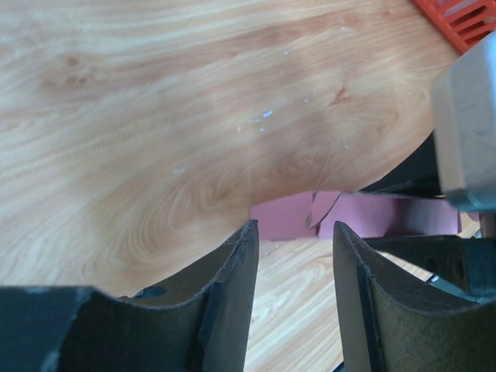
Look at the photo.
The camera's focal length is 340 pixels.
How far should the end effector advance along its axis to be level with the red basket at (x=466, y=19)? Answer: 263 millimetres
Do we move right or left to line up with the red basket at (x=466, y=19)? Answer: right
